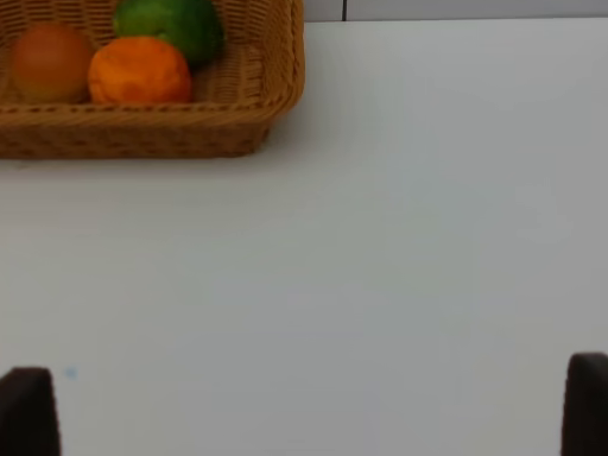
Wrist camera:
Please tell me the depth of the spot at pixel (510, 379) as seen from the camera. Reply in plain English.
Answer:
About 43.5 cm.
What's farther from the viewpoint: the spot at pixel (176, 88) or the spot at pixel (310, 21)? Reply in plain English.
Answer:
The spot at pixel (310, 21) is more distant.
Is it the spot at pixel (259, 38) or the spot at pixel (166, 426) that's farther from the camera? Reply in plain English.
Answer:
the spot at pixel (259, 38)
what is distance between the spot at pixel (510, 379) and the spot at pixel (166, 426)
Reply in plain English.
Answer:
Estimated: 20.2 cm.
